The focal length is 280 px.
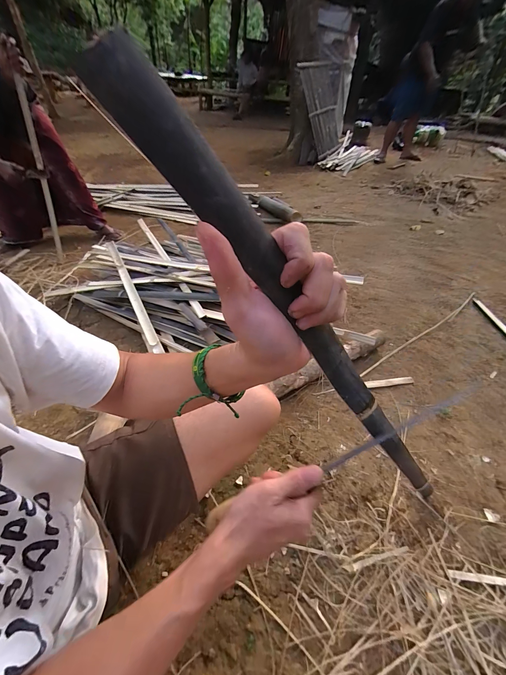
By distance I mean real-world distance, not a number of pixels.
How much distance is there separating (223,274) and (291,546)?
2.212 feet

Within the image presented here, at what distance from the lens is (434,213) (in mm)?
2010

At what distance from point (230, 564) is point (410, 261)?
1.71m

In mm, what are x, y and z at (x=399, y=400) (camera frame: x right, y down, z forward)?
(467, 202, 885)

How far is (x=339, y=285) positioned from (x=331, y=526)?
63.6 centimetres

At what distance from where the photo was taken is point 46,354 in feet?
0.87

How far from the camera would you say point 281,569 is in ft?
1.92

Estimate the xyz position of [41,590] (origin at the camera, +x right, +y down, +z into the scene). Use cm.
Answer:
(-21.7, 26.0, 28.4)

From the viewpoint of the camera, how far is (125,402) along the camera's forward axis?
0.34 m

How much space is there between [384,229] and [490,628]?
6.231 feet

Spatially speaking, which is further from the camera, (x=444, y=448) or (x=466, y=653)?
(x=444, y=448)

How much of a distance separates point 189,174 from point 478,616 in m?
0.86

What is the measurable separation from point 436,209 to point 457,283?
1.00 m

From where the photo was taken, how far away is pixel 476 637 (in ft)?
1.66

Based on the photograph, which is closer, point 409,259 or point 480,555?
point 480,555

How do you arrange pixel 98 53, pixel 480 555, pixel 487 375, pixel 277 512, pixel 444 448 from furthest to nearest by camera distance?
pixel 487 375
pixel 444 448
pixel 480 555
pixel 277 512
pixel 98 53

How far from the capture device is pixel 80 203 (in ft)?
5.75

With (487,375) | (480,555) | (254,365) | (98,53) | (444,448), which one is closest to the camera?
(98,53)

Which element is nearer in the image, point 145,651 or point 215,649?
point 145,651

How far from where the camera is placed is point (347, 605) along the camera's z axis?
534 mm

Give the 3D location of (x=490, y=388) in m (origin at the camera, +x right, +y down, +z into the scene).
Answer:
(0.792, 0.170, 0.923)

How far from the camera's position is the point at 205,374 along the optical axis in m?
0.27

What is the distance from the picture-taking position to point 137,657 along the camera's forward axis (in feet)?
0.77
